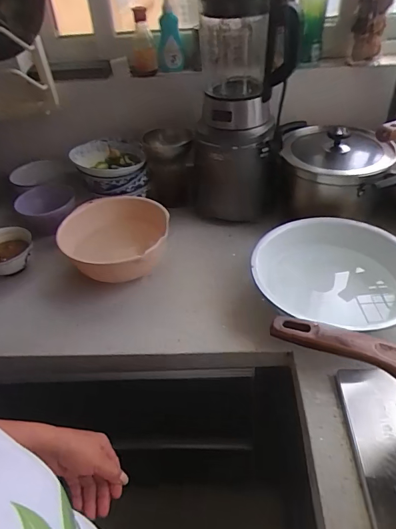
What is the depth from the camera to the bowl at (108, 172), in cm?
93.6
